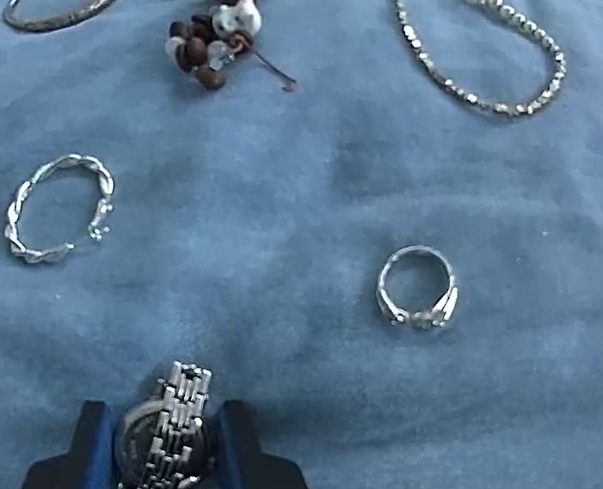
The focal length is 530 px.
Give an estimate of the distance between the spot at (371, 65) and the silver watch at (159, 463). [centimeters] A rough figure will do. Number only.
13
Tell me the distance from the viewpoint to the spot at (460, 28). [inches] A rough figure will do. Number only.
7
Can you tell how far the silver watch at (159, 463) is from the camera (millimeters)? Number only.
108
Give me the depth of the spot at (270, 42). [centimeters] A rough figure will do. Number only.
17
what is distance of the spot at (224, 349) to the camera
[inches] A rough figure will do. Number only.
5
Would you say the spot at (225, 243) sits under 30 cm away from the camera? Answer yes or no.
yes
